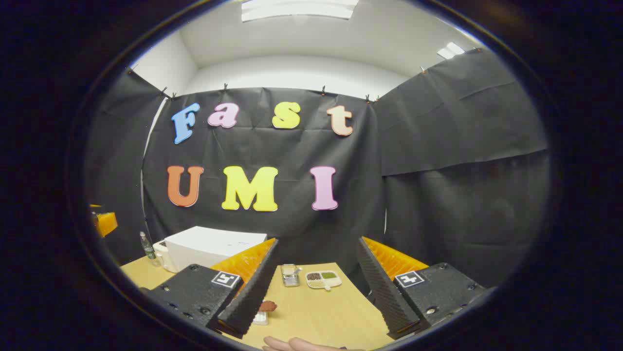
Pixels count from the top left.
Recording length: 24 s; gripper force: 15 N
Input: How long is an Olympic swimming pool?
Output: An Olympic swimming pool is 50 metres long.
Input: Range to the surface at x=339, y=70, in centimetres? Format: JSON
Output: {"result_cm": 131.0}
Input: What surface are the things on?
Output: They are on a light wooden-looking table.
Input: Please report the distance between the lens and the spot at pixel x=209, y=248. Report lengths in centimetres. Format: JSON
Output: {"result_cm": 43.7}
Input: What's the camera depth reading for the surface at x=317, y=199, in centimetres? Format: JSON
Output: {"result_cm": 93.0}
Input: Give the depth of the spot at pixel x=290, y=274 relative to the camera. Report lengths in centimetres. Format: JSON
Output: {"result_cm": 63.2}
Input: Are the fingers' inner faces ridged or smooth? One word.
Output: Ridged
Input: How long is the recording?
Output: 24 seconds
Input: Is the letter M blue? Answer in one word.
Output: No
